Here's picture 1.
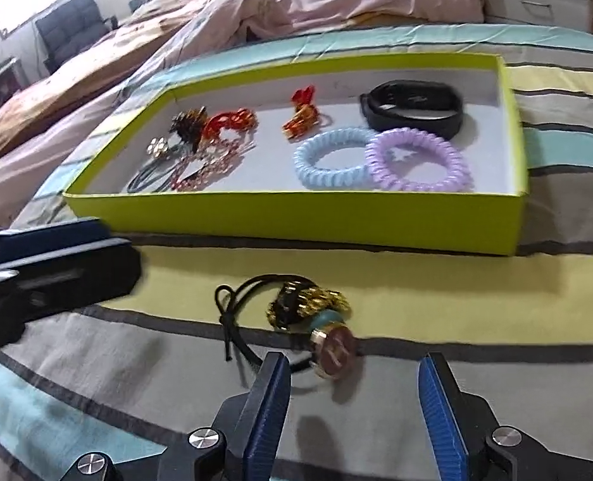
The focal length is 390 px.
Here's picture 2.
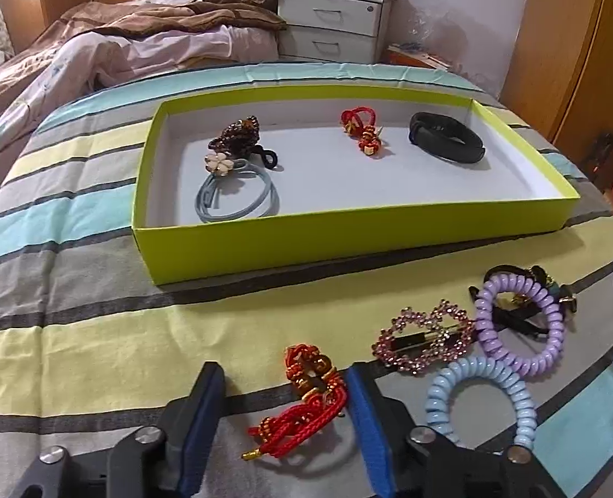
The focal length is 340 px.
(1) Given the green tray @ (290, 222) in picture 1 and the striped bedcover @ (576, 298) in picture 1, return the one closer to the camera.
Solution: Of the green tray @ (290, 222) in picture 1 and the striped bedcover @ (576, 298) in picture 1, nearest the camera position is the striped bedcover.
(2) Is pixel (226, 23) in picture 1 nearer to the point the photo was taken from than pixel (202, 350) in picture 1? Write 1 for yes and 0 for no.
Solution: 0
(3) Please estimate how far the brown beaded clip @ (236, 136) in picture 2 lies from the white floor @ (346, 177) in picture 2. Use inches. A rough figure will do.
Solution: The direct distance between the brown beaded clip @ (236, 136) in picture 2 and the white floor @ (346, 177) in picture 2 works out to 3 in.
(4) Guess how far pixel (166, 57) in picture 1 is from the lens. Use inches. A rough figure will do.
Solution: The camera sees pixel (166, 57) in picture 1 at a depth of 27 in.
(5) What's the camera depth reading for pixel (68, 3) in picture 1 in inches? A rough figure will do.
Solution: From where the picture was taken, pixel (68, 3) in picture 1 is about 75 in away.
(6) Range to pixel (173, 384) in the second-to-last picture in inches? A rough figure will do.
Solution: The z-distance from the camera to pixel (173, 384) in the second-to-last picture is 6 in.
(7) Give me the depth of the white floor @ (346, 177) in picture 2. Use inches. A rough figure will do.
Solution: The white floor @ (346, 177) in picture 2 appears at a camera distance of 8 in.
